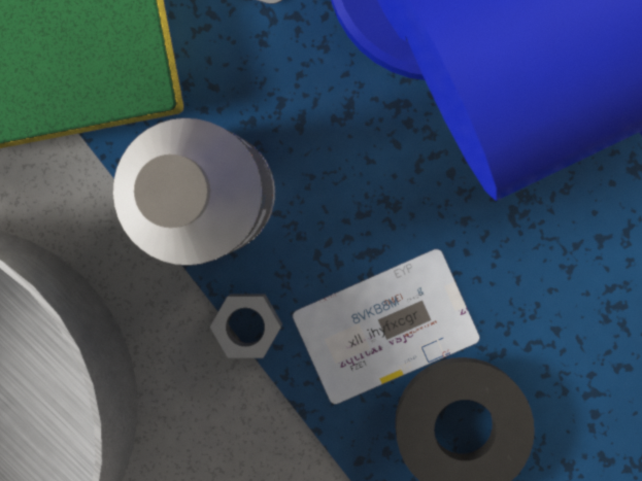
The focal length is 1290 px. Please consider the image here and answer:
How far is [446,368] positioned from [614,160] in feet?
0.46

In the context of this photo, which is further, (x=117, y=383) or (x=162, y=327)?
(x=162, y=327)

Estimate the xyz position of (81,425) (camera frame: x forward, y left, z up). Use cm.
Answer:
(69.1, 12.8, -10.0)

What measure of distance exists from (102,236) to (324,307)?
0.409 feet

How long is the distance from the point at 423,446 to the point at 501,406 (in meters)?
0.04

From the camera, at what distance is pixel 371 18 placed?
648 millimetres

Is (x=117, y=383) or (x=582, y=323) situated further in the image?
(x=582, y=323)

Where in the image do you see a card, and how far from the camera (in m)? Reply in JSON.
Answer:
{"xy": [385, 327], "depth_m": 0.687}

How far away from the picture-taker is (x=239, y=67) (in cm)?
68.5

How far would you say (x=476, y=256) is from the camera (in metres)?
0.69

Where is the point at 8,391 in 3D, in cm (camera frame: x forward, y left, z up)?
(69.1, 16.8, -8.1)

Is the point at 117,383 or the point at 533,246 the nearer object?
the point at 117,383

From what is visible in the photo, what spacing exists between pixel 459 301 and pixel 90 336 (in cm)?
19.7

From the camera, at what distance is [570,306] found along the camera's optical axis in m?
0.69

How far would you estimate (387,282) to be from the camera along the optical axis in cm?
68.6

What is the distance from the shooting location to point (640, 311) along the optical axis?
0.68 m

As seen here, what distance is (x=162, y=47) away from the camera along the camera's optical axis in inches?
25.65

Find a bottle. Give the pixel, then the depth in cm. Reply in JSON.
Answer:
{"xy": [192, 192], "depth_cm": 52.3}

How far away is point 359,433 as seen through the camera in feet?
2.26

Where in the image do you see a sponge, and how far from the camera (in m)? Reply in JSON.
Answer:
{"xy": [59, 64], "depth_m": 0.653}

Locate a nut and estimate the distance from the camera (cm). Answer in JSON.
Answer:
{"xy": [238, 346], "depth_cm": 67.3}
